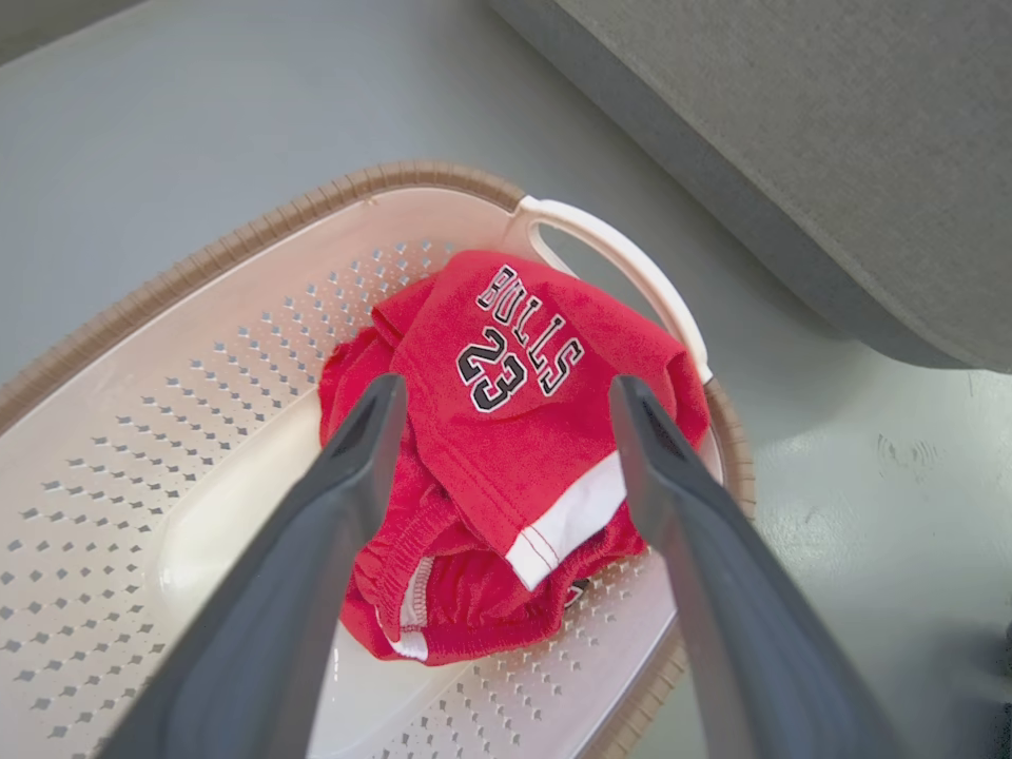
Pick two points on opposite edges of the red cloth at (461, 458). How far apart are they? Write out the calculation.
Actual size ≈ 18.8 cm
Edges: (320, 381), (635, 552)
Apparent size = √((635 − 320)² + (552 − 381)²) = 358 px
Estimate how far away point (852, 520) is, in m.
0.36
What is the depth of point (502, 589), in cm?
23.4
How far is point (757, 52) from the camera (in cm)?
24.8
